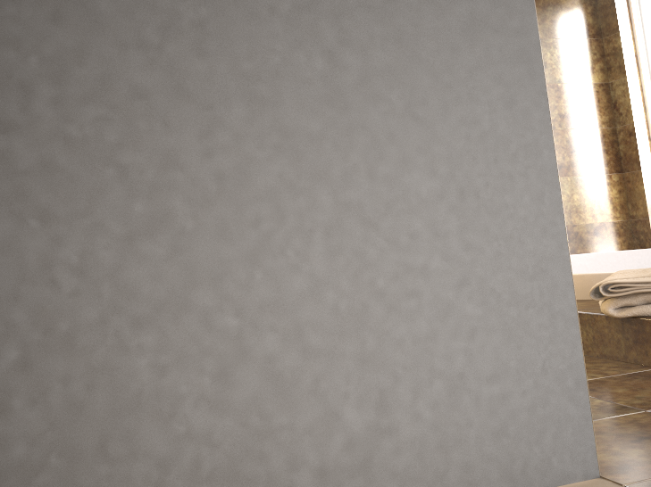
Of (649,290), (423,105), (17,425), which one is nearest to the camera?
(17,425)

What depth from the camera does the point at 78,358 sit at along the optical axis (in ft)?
3.39

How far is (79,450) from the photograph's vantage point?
103 centimetres

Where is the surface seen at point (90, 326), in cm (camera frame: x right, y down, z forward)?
(-31, 10, 104)

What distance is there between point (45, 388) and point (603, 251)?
5431mm

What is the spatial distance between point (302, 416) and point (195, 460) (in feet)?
0.51

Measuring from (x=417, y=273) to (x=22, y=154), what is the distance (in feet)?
1.93

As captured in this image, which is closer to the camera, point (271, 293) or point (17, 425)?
point (17, 425)

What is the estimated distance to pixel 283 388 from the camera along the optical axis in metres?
1.12

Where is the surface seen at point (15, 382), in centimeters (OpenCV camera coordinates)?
(-39, 17, 101)

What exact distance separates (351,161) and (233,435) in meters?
0.41

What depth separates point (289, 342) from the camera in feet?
3.69

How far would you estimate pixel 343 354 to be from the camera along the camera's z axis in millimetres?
1150

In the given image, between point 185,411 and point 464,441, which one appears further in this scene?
point 464,441

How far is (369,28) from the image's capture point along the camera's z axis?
1.18 meters

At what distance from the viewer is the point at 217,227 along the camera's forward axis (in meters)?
1.09

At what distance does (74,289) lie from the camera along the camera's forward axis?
103 centimetres

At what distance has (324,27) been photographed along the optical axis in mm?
1152

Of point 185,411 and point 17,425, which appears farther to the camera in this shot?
point 185,411

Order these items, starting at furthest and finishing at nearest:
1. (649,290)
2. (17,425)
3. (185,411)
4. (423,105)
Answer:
(649,290) → (423,105) → (185,411) → (17,425)

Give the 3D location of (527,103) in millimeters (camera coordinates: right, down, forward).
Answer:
(335, -232, 1264)

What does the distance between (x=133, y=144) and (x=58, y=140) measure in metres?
0.10

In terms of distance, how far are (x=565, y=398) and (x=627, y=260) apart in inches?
124
